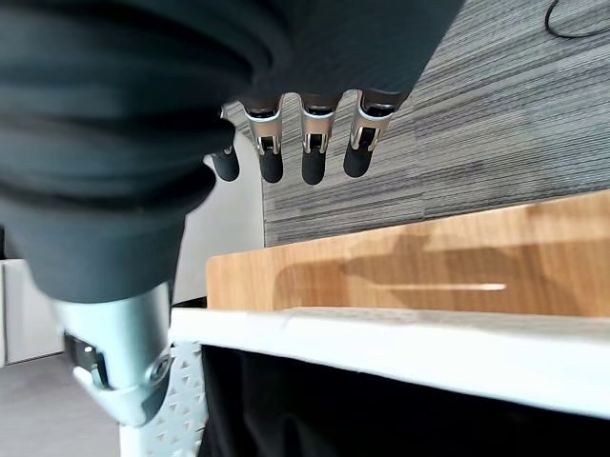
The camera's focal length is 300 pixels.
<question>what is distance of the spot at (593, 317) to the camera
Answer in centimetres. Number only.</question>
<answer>10.7</answer>
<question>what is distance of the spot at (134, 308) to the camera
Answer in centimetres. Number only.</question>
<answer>7.4</answer>
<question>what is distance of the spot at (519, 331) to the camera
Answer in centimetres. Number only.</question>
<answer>8.2</answer>
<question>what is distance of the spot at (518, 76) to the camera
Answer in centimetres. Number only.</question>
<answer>53.7</answer>
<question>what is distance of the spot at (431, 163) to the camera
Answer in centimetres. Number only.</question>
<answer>64.1</answer>
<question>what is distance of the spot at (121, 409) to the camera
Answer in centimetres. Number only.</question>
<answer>10.3</answer>
